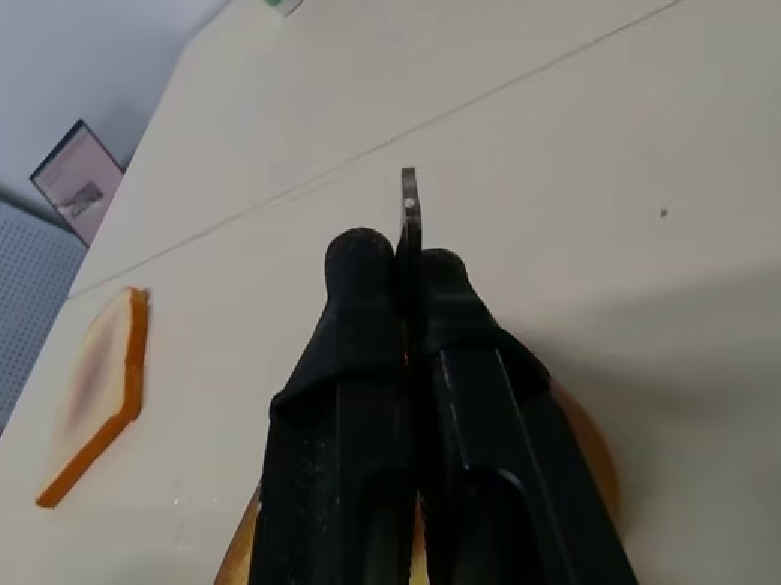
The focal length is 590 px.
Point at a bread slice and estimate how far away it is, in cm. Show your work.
Position in the image: (102, 402)
Endpoints: (68, 490), (143, 291)
Span in the image = √((143 - 68)² + (490 - 291)²) = 213 px
Actual span ≈ 13.9 cm
Distance = focal length × actual span / span in the image = 590 × 13.9 / 213 = 38.5 cm
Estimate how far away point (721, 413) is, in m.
0.117
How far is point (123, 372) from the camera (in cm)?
36.9
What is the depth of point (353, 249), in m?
0.092
